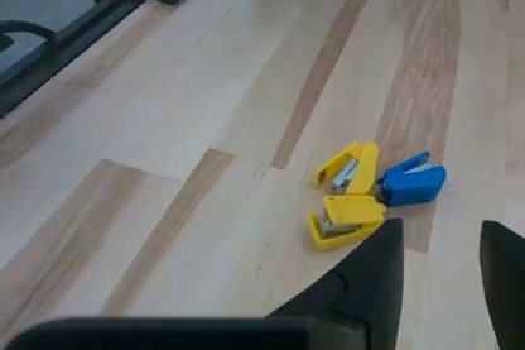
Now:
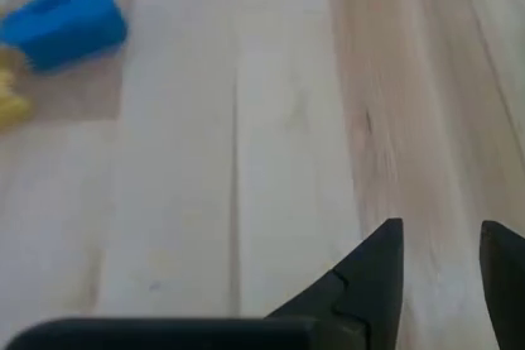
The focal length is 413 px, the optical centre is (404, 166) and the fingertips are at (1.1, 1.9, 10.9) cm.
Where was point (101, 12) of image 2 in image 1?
[438, 179]
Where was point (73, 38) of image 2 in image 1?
[418, 192]
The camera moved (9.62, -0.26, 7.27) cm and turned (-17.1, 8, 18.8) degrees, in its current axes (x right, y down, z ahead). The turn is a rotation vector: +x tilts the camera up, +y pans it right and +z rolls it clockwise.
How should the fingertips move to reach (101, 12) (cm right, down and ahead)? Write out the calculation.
Same point in image 1: (438, 179)
Lens distortion: small
Corrected for the turn = (438, 179) rotated by (17.1, -8, -18.8) degrees = (363, 53)
Parallax in x = 363 - 101 = 262 px
Pixels from centre = 363 - 404 = -41 px
Depth = (focal length × move right - pixels from centre × move ahead) / parallax = (413 × 9.62 - (-41) × 7.27) / 262 = (3973.06 - (-298.07)) / 262 = 4271.13 / 262 = 16.3 cm
Right of the camera ≈ -12.1 cm
Down from the camera ≈ -6.2 cm
From the fingertips = (right, down, depth) - fingertips = (-12.1, -6.2, 16.3) - (1.1, 1.9, 10.9) = (-13.2, -8.1, 5.4) cm
Between the fingers? no
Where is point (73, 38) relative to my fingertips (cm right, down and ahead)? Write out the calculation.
Same point in image 1: (418, 192)
Lens distortion: small
Corrected for the turn = (418, 192) rotated by (17.1, -8, -18.8) degrees = (348, 72)
Parallax in x = 348 - 73 = 275 px
Pixels from centre = 348 - 404 = -56 px
Depth = (focal length × move right - pixels from centre × move ahead) / parallax = (413 × 9.62 - (-56) × 7.27) / 275 = (3973.06 - (-407.12)) / 275 = 4380.18 / 275 = 15.9 cm
Right of the camera ≈ -12.9 cm
Down from the camera ≈ -5.0 cm
From the fingertips = (right, down, depth) - fingertips = (-12.9, -5.0, 15.9) - (1.1, 1.9, 10.9) = (-14.0, -6.9, 5.0) cm
Between the fingers? no
